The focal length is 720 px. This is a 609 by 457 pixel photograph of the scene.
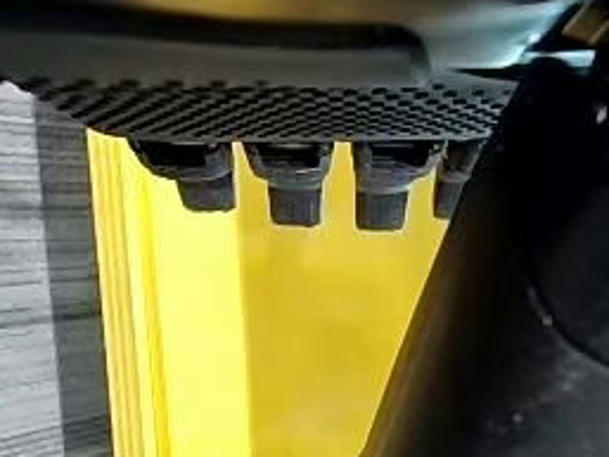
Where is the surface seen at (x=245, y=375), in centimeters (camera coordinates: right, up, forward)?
(-4.4, -11.0, 53.0)

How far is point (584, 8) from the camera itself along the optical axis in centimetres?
5.5

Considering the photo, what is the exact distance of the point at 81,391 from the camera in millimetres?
668

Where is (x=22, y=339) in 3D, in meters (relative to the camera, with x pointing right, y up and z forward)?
(-0.243, -0.098, 0.631)

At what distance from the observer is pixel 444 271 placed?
6.6cm

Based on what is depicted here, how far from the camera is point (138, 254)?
48.1 cm

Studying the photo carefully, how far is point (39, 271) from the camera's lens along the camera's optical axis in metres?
0.643

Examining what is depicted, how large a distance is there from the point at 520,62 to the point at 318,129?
41 mm

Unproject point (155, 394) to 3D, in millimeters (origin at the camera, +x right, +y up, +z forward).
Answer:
(-101, -114, 488)

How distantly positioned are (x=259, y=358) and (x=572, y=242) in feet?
1.624

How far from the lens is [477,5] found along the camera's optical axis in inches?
2.16

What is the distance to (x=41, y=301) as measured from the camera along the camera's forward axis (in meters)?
0.644

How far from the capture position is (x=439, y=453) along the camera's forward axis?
61 mm

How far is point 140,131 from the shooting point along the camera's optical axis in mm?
102
